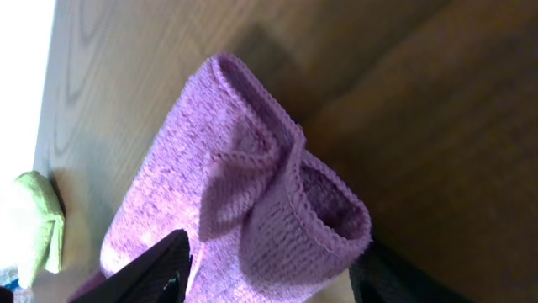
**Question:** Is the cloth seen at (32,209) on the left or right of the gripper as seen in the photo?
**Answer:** Left.

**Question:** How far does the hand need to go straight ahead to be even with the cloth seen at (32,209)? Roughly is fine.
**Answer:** 240 mm.

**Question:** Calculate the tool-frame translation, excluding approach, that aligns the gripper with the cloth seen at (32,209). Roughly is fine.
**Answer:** 334 mm left; 164 mm down.

